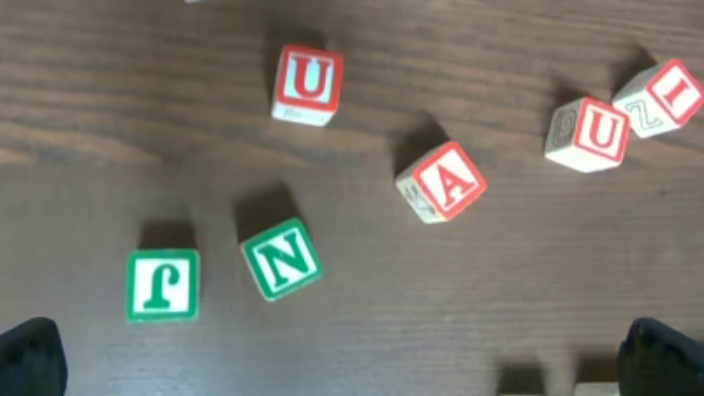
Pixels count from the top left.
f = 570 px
will need to grip the green-bordered airplane cube at column 162, row 293, how wide is it
Use mm.
Answer: 30 millimeters
Set the gripper width for the red-bordered cube at column 440, row 185: how wide is it? Use mm.
Answer: 37 millimeters
What does the red-lettered cube at column 310, row 67 measure across? Use mm.
Answer: 31 millimeters
